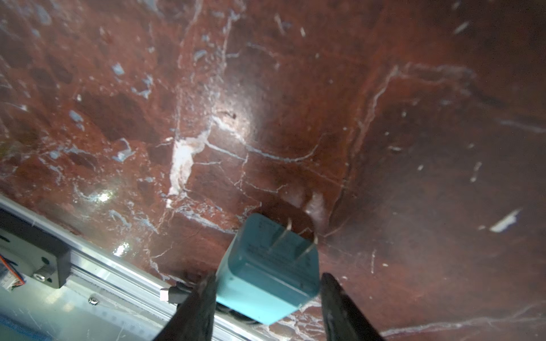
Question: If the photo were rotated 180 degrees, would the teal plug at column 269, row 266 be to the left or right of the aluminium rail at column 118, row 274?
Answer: left

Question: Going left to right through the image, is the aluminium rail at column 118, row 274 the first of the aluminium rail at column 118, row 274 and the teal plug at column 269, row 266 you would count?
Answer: yes

